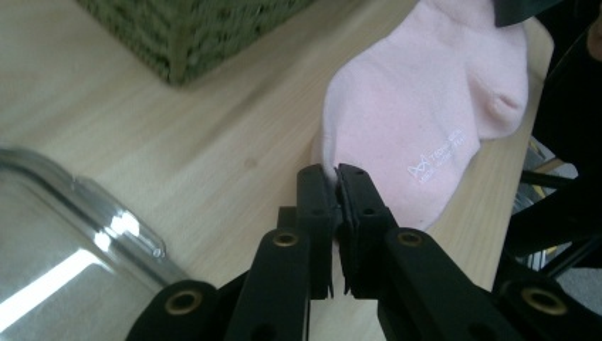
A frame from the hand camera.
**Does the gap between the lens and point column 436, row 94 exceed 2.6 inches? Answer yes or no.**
yes

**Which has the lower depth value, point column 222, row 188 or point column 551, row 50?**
point column 222, row 188

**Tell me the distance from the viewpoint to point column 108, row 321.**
~4.1 inches

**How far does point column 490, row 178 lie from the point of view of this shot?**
~8.6 inches

